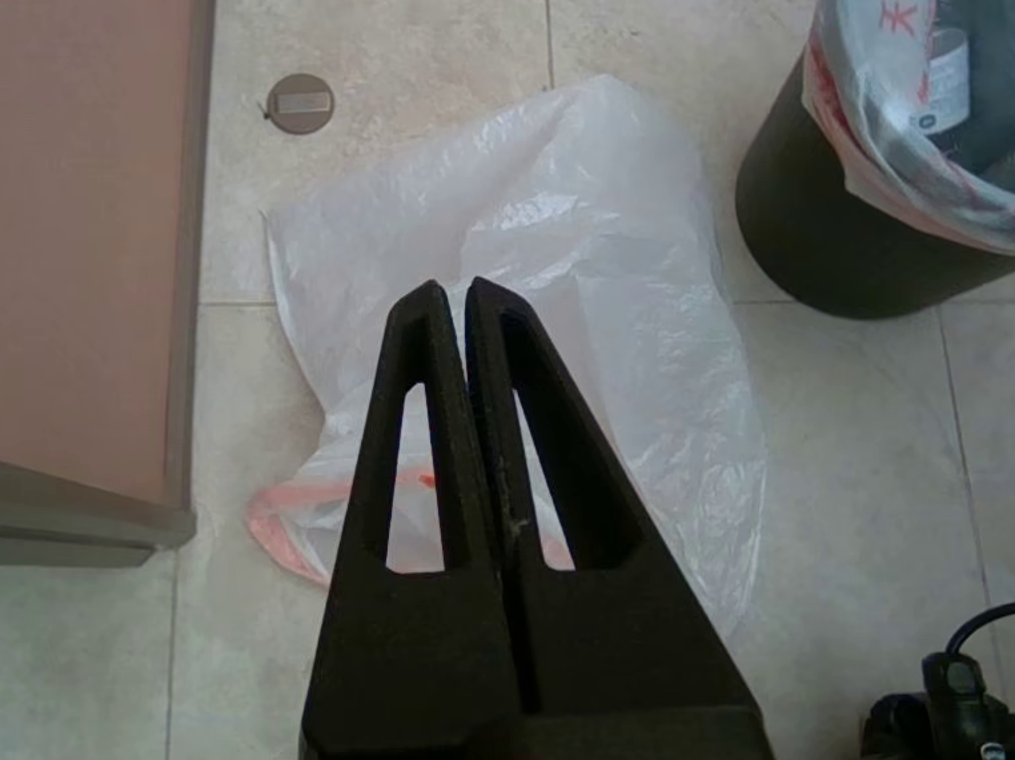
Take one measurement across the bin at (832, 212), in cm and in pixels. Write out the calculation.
Actual size ~ 17.6 cm
Edge pixels: (751, 143), (938, 303)
Size in pixels = sqrt((938 - 751)**2 + (303 - 143)**2) = 246 px
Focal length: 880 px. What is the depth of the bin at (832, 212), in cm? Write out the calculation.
Distance from the camera = focal length * actual size / size in pixels = 880 * 17.6 / 246 = 63.0 cm
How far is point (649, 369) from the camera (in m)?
0.576
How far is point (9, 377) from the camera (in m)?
0.376
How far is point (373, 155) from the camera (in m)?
0.763
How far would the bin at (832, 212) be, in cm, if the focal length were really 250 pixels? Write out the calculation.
Distance from the camera = focal length * actual size / size in pixels = 250 * 17.6 / 246 = 17.9 cm
